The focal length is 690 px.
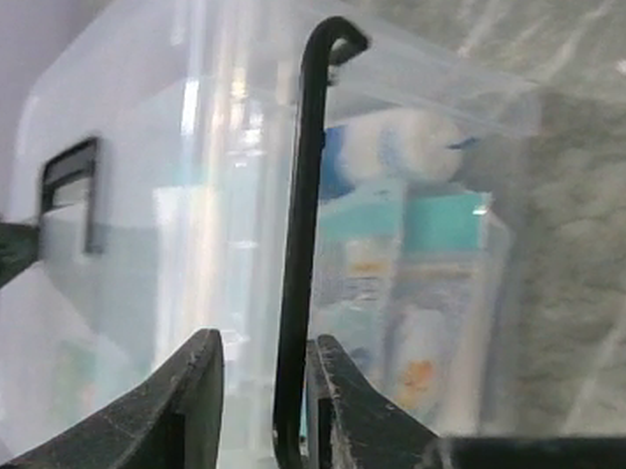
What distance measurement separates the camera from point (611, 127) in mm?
226

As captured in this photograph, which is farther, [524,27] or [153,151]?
[524,27]

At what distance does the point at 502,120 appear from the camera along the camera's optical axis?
258 mm

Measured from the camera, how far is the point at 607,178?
0.224m

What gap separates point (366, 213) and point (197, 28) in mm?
112

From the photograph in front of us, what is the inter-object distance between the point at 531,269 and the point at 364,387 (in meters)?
0.150

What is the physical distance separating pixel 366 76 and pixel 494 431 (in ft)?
0.435

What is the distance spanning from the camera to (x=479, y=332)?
0.811ft

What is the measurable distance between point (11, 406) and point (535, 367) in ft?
0.720

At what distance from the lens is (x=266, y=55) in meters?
0.173

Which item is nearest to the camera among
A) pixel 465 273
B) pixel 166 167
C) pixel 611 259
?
pixel 166 167

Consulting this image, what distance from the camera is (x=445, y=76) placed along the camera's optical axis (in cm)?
23.2

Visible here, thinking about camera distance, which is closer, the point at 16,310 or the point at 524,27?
the point at 524,27

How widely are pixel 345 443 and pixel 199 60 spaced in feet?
0.385

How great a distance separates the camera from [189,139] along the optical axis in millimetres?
174

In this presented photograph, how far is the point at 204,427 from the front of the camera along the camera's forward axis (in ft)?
0.429

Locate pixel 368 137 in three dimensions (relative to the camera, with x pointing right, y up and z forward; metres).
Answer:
(0.022, 0.038, 0.274)

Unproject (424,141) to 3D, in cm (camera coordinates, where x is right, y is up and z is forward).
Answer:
(4.2, 3.5, 26.3)

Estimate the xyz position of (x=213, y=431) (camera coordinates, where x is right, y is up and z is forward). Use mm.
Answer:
(-21, -41, 143)

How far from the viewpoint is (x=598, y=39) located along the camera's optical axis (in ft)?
0.766

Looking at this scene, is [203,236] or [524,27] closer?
[203,236]

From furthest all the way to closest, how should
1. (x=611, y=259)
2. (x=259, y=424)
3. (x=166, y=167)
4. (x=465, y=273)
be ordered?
1. (x=465, y=273)
2. (x=611, y=259)
3. (x=166, y=167)
4. (x=259, y=424)

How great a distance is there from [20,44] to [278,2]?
2.274 feet
